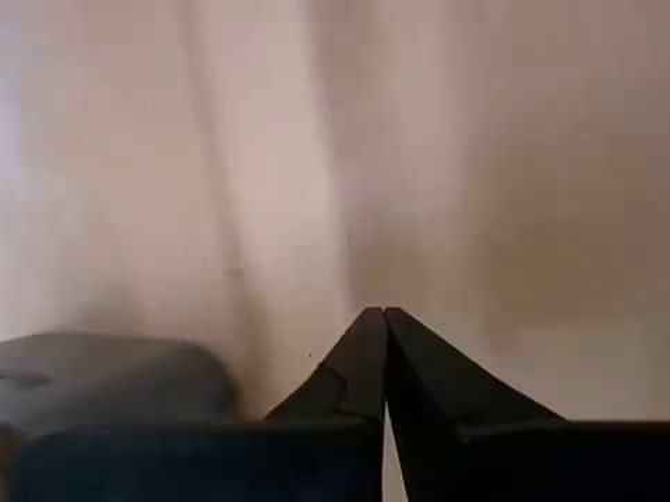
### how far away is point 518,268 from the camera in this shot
Approx. 14.7 cm.

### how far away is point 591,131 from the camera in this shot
Approx. 13.6 cm.

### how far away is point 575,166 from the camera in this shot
Approx. 13.9 cm.

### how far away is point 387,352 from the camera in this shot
Approx. 8.4 cm.

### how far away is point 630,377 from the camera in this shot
Approx. 14.2 cm.

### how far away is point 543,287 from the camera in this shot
Approx. 14.6 cm.

